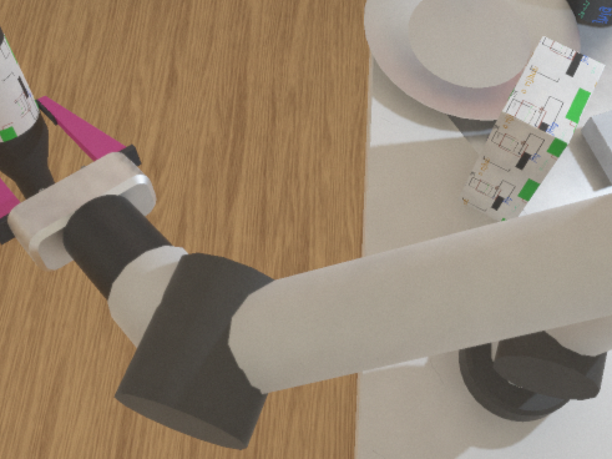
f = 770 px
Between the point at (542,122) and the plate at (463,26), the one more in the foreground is the point at (542,122).
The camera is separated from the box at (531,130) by 25.7 inches.
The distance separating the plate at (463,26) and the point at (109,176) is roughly 20.0 inches.
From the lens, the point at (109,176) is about 22.5 inches away.
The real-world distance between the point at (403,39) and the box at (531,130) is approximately 11.1 inches.
